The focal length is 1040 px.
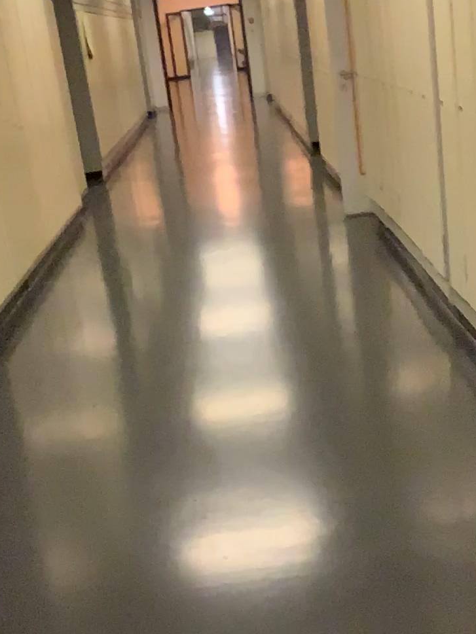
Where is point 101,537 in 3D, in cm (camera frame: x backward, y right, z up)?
(-306, -41, -66)

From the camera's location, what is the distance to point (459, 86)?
3906 millimetres

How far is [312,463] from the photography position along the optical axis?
11.1 feet

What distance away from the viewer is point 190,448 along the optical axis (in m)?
3.65

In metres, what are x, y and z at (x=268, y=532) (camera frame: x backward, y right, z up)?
(-2.96, 0.09, -0.62)

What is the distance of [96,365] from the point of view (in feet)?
15.6

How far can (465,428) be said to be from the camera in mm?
3531

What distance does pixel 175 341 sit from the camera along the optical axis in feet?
16.3

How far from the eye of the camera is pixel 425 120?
4.67 m

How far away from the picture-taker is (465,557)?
8.81 ft

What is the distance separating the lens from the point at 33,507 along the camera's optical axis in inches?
131
